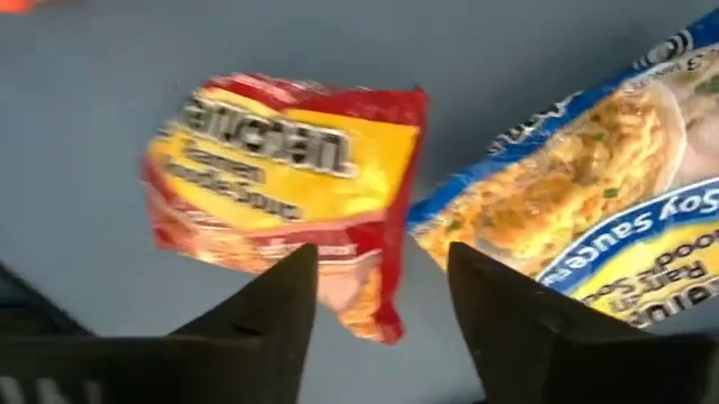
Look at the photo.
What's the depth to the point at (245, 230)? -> Around 144 mm
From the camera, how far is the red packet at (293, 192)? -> Around 127 mm
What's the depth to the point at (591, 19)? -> Around 131 mm
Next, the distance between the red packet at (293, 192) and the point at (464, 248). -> Around 60 mm
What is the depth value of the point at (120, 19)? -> Around 161 mm
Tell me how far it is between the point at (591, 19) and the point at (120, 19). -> Around 193 mm
